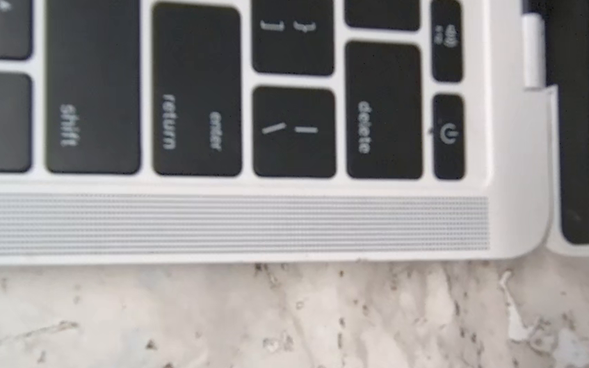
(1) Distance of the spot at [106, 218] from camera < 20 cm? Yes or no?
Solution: yes
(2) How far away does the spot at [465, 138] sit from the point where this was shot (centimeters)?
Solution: The depth is 10.0 cm.
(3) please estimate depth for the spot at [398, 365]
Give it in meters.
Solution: Close to 0.099 m.
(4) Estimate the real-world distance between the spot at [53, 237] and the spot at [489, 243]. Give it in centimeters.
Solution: Around 8.5 cm, point to point.
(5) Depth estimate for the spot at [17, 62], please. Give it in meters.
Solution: I'd say 0.090 m.
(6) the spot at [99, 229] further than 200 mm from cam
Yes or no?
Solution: no
